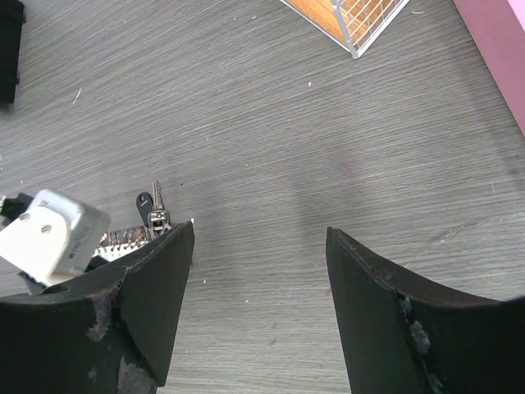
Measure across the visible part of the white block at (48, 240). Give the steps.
Physical span ~ 4.5 cm
Opposite edges: (29, 276), (71, 199)
Apparent span = sqrt((71 - 29)**2 + (276 - 199)**2) = 88 px
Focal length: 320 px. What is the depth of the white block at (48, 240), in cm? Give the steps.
Depth = focal length * physical span / apparent span = 320 * 4.5 / 88 = 16.4 cm
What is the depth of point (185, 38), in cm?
33.7
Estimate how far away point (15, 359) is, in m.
0.049
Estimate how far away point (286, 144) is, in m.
0.287
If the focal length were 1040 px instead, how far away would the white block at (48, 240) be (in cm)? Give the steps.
Depth = focal length * physical span / apparent span = 1040 * 4.5 / 88 = 53.2 cm
